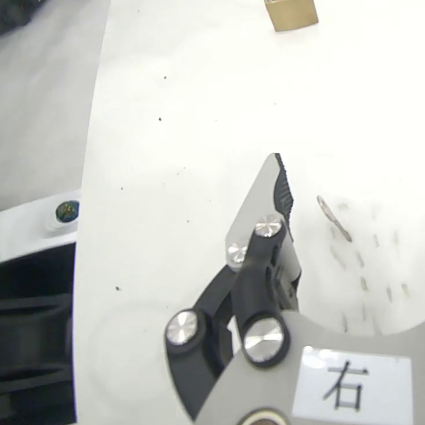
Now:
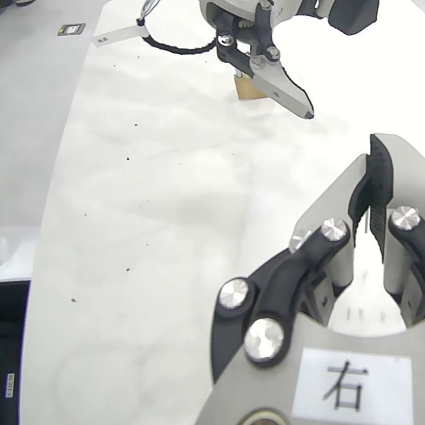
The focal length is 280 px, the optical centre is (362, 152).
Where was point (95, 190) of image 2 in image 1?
[129, 159]
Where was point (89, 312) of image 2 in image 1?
[135, 301]
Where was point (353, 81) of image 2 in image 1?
out of view
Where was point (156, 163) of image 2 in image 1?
[189, 122]
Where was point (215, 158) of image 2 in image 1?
[254, 110]
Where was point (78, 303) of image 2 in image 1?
[123, 291]
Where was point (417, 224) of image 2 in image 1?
moved
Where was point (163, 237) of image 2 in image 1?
[204, 211]
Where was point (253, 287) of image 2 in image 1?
on the gripper
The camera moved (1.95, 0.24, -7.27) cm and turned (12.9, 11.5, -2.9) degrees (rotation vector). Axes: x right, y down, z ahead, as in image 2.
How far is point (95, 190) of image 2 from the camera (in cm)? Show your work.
Match in image 1: (129, 159)
Lens distortion: too large to triangulate
Depth by eye: about 24.2 cm
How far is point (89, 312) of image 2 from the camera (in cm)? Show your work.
Match in image 1: (135, 301)
Lens distortion: too large to triangulate
Depth by eye: about 18.2 cm
